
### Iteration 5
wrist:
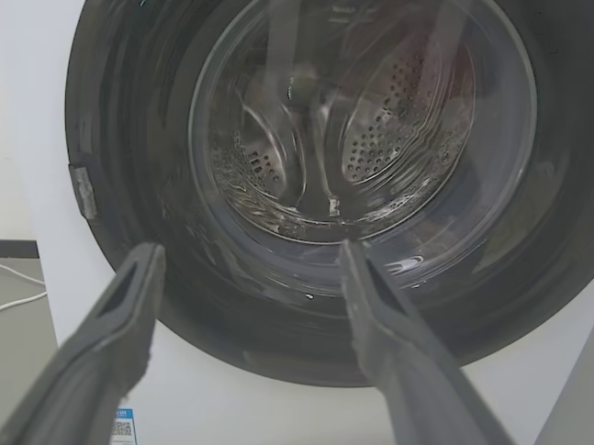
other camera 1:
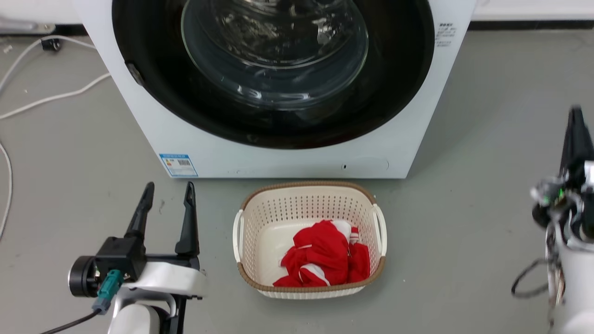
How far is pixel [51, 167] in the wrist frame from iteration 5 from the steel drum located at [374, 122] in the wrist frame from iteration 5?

roughly 31.1 cm


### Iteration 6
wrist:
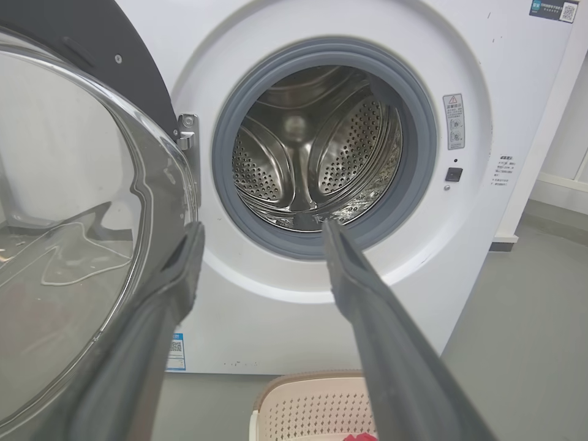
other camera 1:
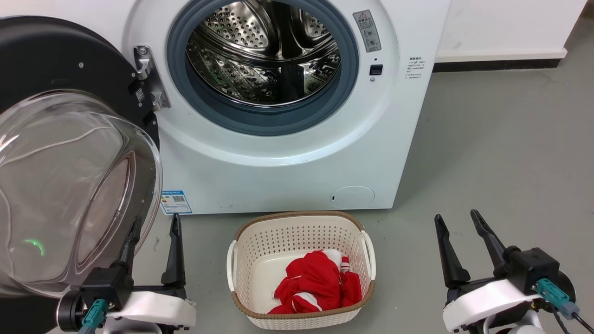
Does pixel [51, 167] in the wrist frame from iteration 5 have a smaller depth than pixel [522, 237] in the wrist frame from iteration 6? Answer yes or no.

yes

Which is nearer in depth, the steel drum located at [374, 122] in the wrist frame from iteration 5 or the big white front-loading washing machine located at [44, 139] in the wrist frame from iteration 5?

the big white front-loading washing machine

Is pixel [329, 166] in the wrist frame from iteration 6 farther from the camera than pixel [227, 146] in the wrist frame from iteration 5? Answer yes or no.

yes

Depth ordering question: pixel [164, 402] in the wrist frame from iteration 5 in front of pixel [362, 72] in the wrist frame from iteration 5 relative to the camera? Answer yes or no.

no

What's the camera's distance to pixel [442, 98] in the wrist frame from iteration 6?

roughly 43.6 cm

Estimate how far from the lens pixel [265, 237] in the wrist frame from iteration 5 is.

roughly 49.1 cm

